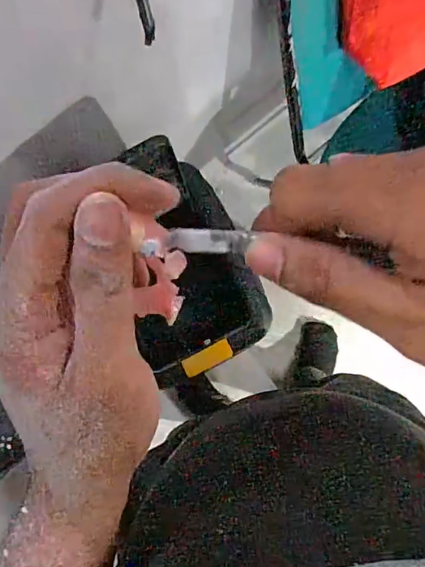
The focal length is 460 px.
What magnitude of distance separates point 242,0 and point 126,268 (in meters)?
0.662

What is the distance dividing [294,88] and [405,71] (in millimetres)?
169

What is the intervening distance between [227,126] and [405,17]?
56.1 cm

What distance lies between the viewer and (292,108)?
81.3 centimetres

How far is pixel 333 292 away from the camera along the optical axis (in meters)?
0.156

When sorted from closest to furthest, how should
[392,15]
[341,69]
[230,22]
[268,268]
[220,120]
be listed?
[268,268] → [392,15] → [230,22] → [341,69] → [220,120]

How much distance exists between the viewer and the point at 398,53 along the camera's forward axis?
0.640 metres

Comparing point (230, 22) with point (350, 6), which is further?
point (230, 22)

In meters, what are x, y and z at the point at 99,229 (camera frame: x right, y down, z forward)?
(-0.038, -0.017, 0.157)

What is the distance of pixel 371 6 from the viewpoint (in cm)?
61.5

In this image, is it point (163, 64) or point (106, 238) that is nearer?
point (106, 238)

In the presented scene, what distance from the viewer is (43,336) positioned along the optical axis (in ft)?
0.528

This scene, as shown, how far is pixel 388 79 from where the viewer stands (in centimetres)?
67.2

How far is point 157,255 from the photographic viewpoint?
176 mm

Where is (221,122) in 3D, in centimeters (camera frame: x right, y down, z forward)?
(1.8, -36.4, 111.6)

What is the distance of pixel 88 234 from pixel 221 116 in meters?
1.017

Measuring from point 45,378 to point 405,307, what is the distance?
124 millimetres

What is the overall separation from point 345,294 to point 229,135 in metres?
1.054

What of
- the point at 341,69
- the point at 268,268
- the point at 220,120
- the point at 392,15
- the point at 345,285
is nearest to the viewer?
the point at 345,285

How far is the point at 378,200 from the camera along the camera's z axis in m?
0.151

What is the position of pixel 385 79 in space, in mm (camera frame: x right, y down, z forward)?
(233, -272, 673)

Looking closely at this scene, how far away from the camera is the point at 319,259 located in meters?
0.160

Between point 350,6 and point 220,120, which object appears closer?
point 350,6
